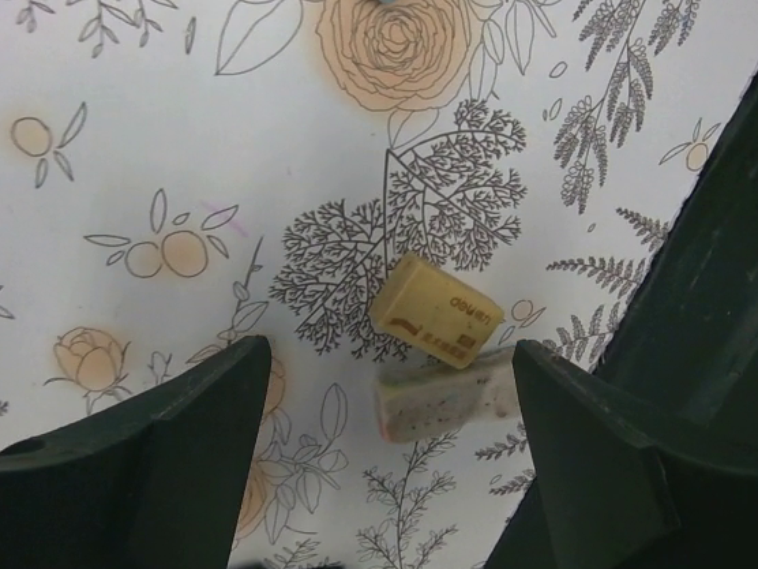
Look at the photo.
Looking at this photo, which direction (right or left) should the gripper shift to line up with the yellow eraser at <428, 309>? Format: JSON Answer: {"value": "right"}
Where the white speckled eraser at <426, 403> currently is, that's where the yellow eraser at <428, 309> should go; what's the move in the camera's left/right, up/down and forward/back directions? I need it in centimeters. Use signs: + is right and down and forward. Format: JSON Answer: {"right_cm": 0.0, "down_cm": 2.9, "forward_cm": 1.2}
